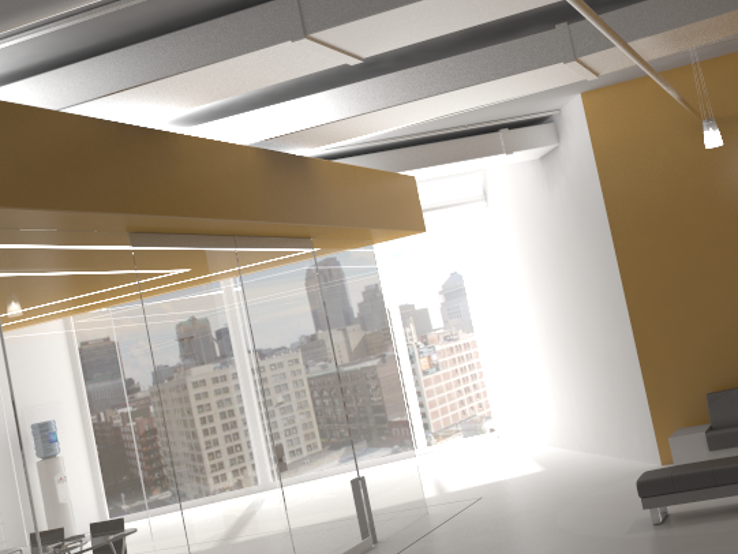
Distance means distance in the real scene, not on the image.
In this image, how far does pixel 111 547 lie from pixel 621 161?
800cm

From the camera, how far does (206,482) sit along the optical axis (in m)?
9.94

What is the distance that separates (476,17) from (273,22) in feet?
4.65

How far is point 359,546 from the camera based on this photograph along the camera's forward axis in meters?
12.3

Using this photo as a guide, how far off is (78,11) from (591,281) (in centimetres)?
890

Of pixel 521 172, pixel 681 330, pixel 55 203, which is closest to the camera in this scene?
pixel 55 203

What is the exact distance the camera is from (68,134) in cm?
829

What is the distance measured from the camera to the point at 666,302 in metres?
14.0

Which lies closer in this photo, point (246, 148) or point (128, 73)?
point (128, 73)

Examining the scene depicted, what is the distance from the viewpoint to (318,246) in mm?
12946

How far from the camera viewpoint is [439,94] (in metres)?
10.4

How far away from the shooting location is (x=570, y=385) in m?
17.0

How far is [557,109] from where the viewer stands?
15146mm

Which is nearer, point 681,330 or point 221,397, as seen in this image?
point 221,397

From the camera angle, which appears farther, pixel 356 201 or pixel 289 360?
pixel 356 201

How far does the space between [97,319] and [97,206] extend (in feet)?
3.28

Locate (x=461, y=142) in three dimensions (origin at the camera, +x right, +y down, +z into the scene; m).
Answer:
(1.18, -1.70, 15.26)

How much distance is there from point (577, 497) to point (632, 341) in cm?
218

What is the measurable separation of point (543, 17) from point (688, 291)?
482 centimetres

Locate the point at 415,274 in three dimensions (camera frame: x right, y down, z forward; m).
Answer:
(0.85, -0.04, 22.06)

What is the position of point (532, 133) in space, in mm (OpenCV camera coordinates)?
(2101, -1846, 15389)

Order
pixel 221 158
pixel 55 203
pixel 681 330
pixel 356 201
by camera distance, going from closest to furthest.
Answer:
pixel 55 203 < pixel 221 158 < pixel 356 201 < pixel 681 330

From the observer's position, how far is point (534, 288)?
1786 cm
